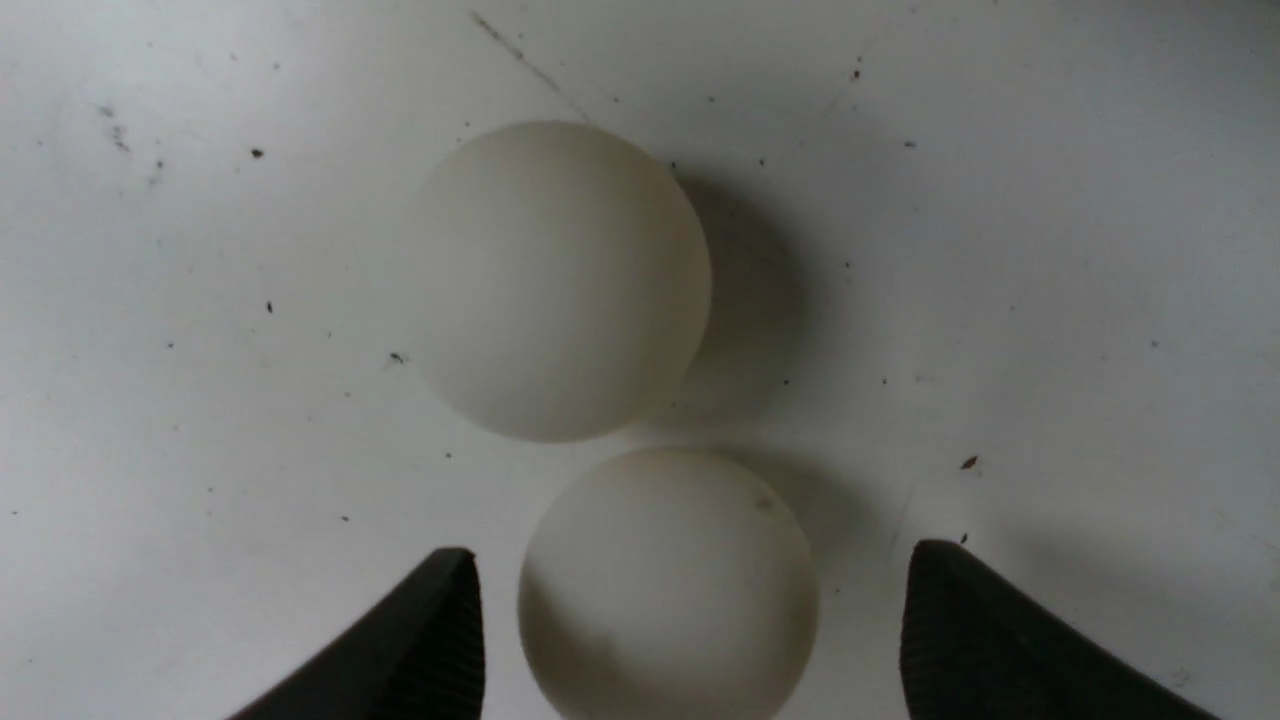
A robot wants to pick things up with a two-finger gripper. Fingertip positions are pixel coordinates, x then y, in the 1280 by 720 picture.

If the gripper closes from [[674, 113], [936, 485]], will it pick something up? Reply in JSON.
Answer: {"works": false, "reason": "slips"}

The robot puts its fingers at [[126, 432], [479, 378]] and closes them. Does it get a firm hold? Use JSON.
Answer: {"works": false, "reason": "finger_hits_object"}

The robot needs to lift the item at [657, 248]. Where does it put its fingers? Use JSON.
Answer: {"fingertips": [[448, 74], [690, 461]]}

